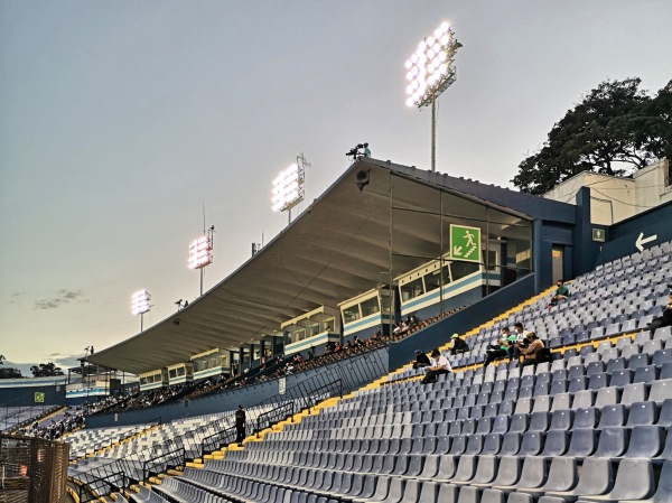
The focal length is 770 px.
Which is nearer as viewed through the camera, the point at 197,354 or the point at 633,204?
the point at 633,204

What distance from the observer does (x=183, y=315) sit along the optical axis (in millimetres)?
37938

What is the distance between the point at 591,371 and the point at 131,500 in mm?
10912

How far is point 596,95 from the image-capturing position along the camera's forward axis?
135ft

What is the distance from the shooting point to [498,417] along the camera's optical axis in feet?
27.2

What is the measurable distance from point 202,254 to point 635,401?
1716 inches

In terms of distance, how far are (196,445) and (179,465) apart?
76 centimetres

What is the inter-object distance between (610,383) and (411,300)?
18161mm

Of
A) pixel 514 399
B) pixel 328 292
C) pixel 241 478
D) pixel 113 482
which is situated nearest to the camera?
pixel 514 399

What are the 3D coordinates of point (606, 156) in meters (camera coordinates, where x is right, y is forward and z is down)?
(13.65, 38.78, -4.81)

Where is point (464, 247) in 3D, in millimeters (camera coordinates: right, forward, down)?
(3362, 20141, -117)

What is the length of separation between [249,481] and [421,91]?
52.6 feet

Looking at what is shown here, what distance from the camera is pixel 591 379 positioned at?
315 inches

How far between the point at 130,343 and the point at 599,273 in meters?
35.7

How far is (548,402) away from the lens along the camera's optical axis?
7.88m

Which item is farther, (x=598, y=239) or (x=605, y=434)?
(x=598, y=239)

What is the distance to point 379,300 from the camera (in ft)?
93.6

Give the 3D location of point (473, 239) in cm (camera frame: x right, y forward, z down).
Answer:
(363, 2033, -33)

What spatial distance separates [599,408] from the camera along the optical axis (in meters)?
6.74

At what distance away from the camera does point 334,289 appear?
30266 millimetres

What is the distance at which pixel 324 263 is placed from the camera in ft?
89.8

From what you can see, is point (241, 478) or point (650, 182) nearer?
point (241, 478)

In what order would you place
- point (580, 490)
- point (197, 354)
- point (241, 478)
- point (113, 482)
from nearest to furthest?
point (580, 490)
point (241, 478)
point (113, 482)
point (197, 354)
